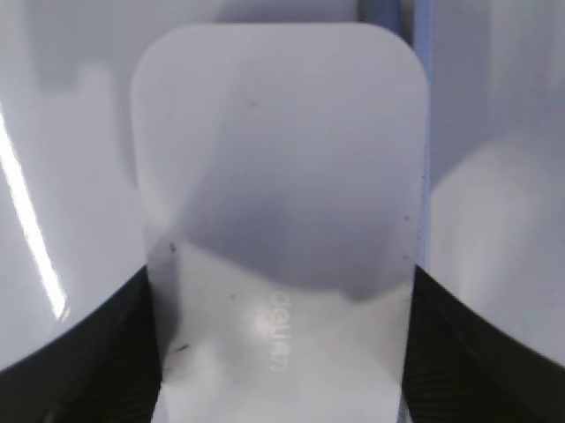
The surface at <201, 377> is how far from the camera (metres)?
0.109 meters

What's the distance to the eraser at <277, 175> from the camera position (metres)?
0.095 meters

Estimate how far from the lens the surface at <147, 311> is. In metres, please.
0.096 meters

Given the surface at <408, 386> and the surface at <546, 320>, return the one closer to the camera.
The surface at <408, 386>

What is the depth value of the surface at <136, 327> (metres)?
0.090 meters

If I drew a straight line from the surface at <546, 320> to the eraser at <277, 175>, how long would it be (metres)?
0.127 meters

